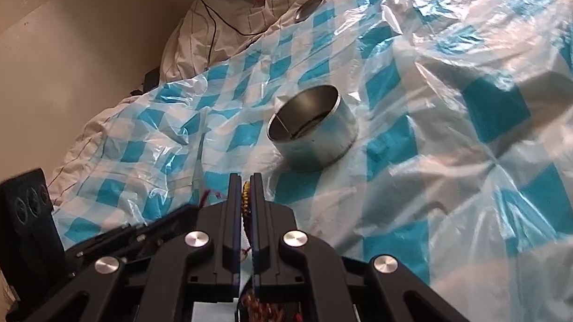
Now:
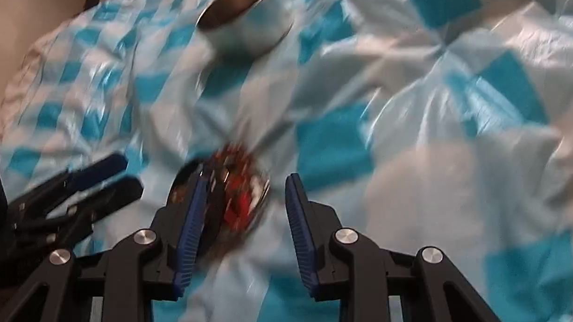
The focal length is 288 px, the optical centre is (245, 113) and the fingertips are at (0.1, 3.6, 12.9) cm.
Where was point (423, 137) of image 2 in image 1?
[473, 254]
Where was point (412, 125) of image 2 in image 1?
[465, 242]
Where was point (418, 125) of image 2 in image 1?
[470, 243]
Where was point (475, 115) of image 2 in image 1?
[516, 231]
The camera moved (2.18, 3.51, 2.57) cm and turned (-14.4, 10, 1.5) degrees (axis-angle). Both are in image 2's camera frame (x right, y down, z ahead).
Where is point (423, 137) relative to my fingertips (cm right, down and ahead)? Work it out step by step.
Match in image 1: (473, 254)
Lens distortion: too large to triangulate
Estimated depth ≈ 12.8 cm
Right of the camera ≈ 9.2 cm
Down from the camera ≈ 1.3 cm
Offset = (right, down, depth) - fingertips = (9.2, 1.3, 12.8) - (0.1, 3.6, 12.9) = (9.1, -2.3, -0.1) cm
Would closing now pinch that exact spot? no
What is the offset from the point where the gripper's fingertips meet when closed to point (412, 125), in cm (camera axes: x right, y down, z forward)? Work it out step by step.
Match in image 1: (465, 242)
Lens distortion: too large to triangulate
Estimated depth ≈ 13.9 cm
Right of the camera ≈ 9.2 cm
Down from the camera ≈ 0.6 cm
Offset = (right, down, depth) - fingertips = (9.2, 0.6, 13.9) - (0.1, 3.6, 12.9) = (9.1, -3.0, 1.0) cm
Would closing now pinch that exact spot? no
